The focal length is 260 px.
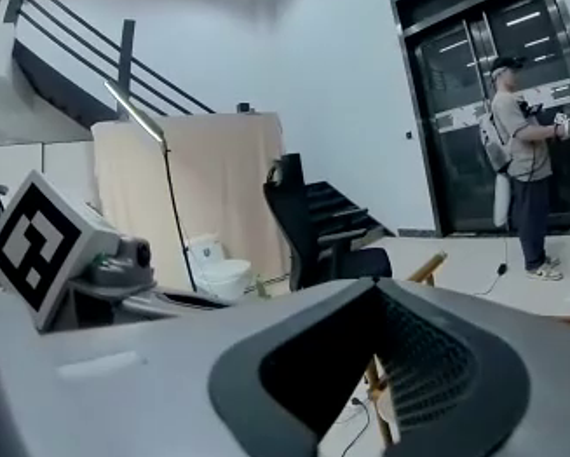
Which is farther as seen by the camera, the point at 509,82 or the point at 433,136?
the point at 433,136

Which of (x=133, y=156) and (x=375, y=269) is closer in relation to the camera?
(x=375, y=269)

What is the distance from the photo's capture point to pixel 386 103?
9.684 feet

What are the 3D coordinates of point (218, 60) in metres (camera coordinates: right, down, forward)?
(-1.341, -2.809, 4.181)

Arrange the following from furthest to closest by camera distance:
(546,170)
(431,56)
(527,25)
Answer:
(431,56) > (527,25) > (546,170)

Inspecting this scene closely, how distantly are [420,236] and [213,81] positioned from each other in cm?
412.3

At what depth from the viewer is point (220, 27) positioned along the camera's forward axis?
4.119 metres

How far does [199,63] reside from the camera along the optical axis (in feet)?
13.325

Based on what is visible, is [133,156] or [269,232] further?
[269,232]

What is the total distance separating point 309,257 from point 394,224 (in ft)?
7.787

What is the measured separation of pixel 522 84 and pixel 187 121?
348.9 centimetres

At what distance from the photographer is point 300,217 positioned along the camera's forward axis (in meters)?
1.581

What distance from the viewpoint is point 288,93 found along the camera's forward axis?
176.27 inches

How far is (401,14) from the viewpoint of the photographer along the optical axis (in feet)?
7.795

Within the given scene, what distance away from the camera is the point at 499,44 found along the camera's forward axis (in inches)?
65.30

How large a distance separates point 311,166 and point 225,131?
82.00 inches

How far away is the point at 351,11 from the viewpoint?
2.905m

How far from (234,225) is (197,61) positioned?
3.123 m

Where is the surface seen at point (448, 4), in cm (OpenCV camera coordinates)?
(175.0, -257.5, 190.2)

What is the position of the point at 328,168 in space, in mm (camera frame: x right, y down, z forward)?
(672, -953, 4171)

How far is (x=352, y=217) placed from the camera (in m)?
3.680

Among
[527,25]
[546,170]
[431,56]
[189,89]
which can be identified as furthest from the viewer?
[189,89]

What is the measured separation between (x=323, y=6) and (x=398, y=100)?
7.290ft
